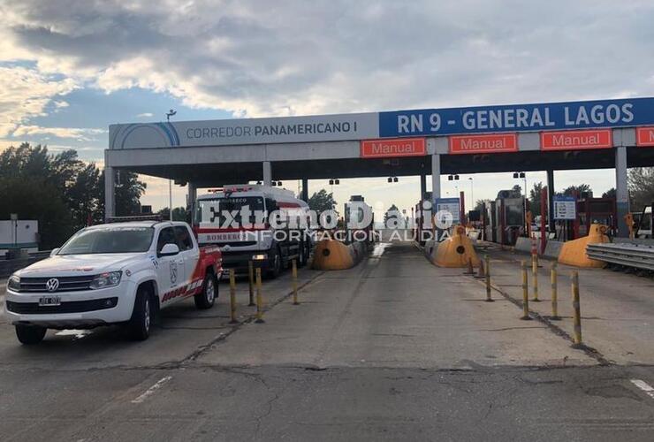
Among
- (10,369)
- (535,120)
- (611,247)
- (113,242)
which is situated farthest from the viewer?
(535,120)

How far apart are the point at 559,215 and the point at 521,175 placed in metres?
14.5

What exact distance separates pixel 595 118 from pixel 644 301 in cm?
1681

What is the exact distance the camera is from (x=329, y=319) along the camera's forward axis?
33.8 feet

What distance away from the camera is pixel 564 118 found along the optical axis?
1046 inches

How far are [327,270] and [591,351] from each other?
47.6 feet

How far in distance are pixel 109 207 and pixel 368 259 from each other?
1254cm

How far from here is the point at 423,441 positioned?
180 inches

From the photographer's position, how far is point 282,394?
5.86m

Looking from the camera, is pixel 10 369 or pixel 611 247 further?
pixel 611 247

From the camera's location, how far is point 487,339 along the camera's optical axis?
8242 mm

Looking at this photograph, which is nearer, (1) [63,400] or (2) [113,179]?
(1) [63,400]

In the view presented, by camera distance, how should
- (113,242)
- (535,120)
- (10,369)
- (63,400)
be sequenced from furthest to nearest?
1. (535,120)
2. (113,242)
3. (10,369)
4. (63,400)

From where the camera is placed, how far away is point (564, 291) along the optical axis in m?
13.4

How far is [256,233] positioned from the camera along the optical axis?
58.2 feet

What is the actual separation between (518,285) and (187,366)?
10057 millimetres

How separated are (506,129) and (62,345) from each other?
74.5ft

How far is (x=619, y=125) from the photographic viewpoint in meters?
26.3

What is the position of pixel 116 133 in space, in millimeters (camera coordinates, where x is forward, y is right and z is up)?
(28344, -10231, 4225)

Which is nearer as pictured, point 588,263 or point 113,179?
point 588,263

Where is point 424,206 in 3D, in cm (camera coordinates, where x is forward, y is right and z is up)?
(3225, 539, 81)

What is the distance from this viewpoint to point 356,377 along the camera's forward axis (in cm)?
640

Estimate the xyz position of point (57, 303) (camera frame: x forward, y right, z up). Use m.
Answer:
(7.76, -3.58, -1.10)
